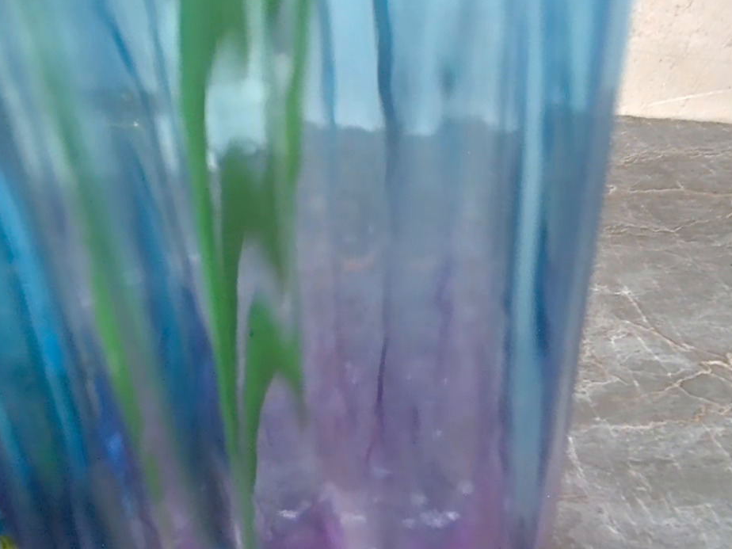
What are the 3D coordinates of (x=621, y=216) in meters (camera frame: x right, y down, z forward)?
(0.144, -0.029, 0.303)

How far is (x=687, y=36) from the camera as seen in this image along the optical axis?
39.2 centimetres

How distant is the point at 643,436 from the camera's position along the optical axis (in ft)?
0.65

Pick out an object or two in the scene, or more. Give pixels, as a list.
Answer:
- blue-purple vase (299, 366)

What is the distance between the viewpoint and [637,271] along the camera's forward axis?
270 millimetres

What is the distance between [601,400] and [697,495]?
0.05 meters

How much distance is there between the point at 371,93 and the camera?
0.342 feet

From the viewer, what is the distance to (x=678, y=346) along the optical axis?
0.765ft

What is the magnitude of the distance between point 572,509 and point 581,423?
3.7 cm

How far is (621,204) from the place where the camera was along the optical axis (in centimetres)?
31.2

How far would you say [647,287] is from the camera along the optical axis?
0.856 feet

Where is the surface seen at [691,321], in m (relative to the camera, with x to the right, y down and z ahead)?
(0.151, 0.021, 0.244)

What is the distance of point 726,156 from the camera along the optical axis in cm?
35.2
